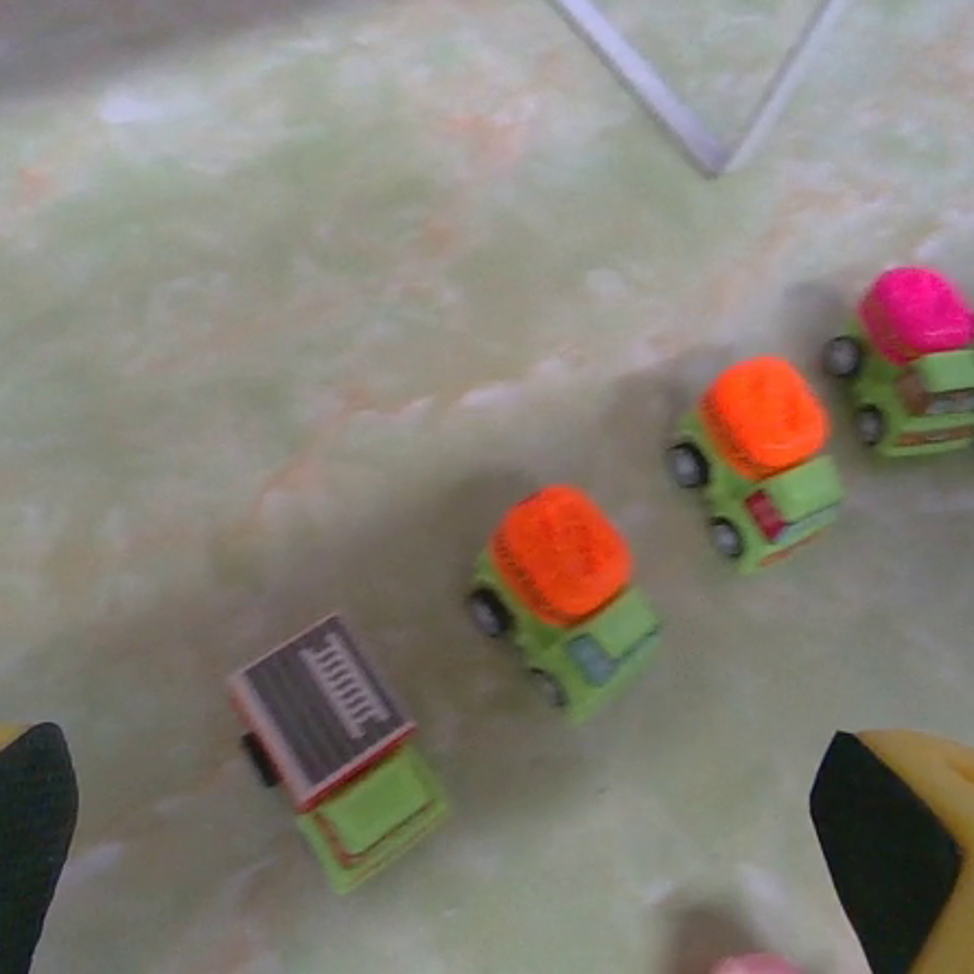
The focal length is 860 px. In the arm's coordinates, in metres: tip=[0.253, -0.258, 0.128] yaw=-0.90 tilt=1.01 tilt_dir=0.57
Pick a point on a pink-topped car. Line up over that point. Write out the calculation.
Pink-topped car: pixel (907, 360)
Where the gripper would land: (378, 797)
Offset right in the picture ≈ 0.146 m
Offset up in the picture ≈ 0.121 m
Picture right, in the arm's axes = (cos(yaw), sin(yaw)) = (cos(-0.90), sin(-0.90)) = (0.622, -0.783)
Picture up, in the arm's axes = (-sin(yaw), cos(yaw)) = (0.783, 0.622)
Move = offset right × picture right + offset up × picture up = 0.146 × (0.622, -0.783) + 0.121 × (0.783, 0.622) = (0.186, -0.039) m
Goal = tip + move = (0.253, -0.258) + (0.186, -0.039) = (0.439, -0.297) m
Length of the move = √(0.186² + (-0.039)²) = 0.190 m
Already lined up (within 0.02 m)? 0.190 ≥ 0.02, so no
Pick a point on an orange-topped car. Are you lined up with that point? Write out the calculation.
Orange-topped car: pixel (751, 447)
Where the gripper would land: (378, 797)
Offset right in the picture ≈ 0.091 m
Offset up in the picture ≈ 0.085 m
Picture right, in the arm's axes = (cos(yaw), sin(yaw)) = (cos(-0.90), sin(-0.90)) = (0.622, -0.783)
Picture up, in the arm's axes = (-sin(yaw), cos(yaw)) = (0.783, 0.622)
Move = offset right × picture right + offset up × picture up = 0.091 × (0.622, -0.783) + 0.085 × (0.783, 0.622) = (0.123, -0.018) m
Goal = tip + move = (0.253, -0.258) + (0.123, -0.018) = (0.376, -0.276) m
Length of the move = √(0.123² + (-0.018)²) = 0.124 m
Lined up (within 0.02 m)? 0.124 ≥ 0.02, so no
